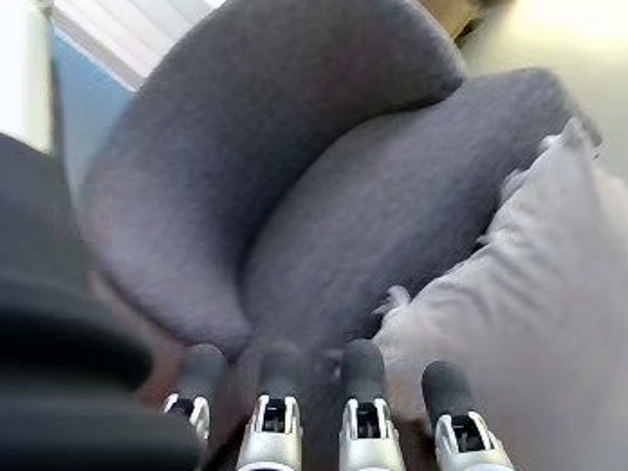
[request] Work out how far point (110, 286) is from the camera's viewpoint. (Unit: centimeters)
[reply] 90.4 centimeters
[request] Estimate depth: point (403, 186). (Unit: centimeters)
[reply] 82.2 centimeters
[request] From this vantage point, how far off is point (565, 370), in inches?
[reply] 25.5 inches
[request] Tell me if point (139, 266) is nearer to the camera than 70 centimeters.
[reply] nope
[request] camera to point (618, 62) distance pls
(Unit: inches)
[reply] 52.0 inches
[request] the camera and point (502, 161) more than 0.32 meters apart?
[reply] yep
